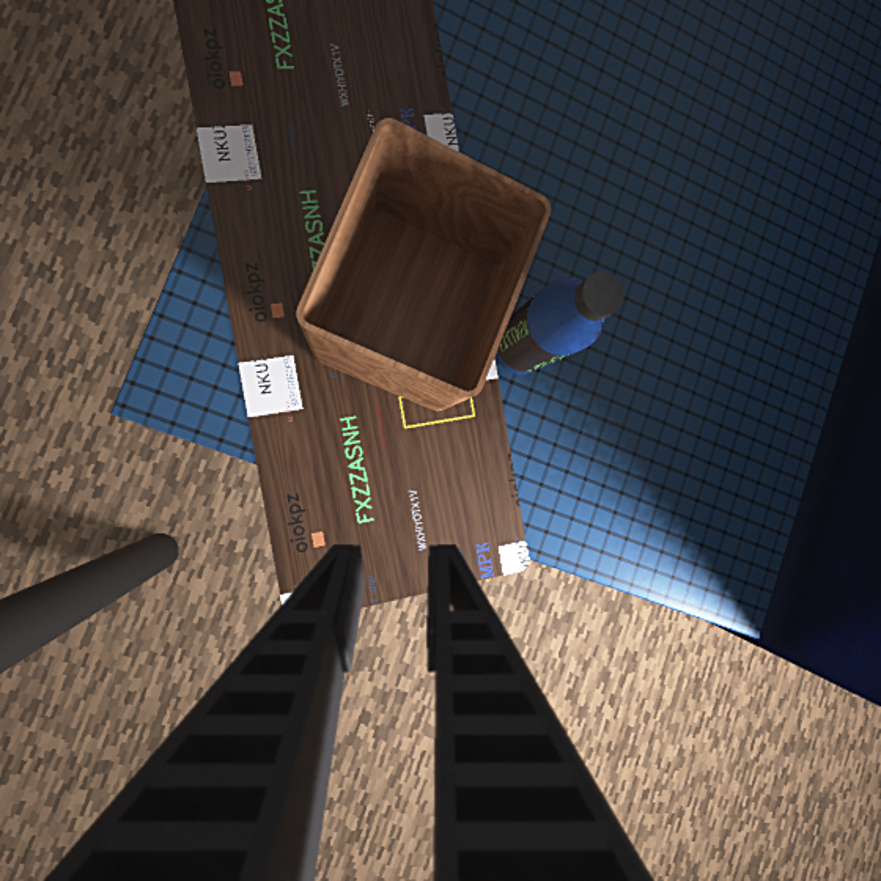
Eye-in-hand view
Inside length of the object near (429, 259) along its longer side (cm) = 15.5
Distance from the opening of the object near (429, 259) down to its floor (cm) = 12.7
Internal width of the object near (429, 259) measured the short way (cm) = 13.2
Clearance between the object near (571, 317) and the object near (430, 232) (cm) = 1.7
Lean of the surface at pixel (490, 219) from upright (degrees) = 0
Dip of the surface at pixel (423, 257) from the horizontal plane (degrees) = 0
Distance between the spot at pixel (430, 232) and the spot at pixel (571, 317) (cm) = 19.9
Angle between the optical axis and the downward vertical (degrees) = 10
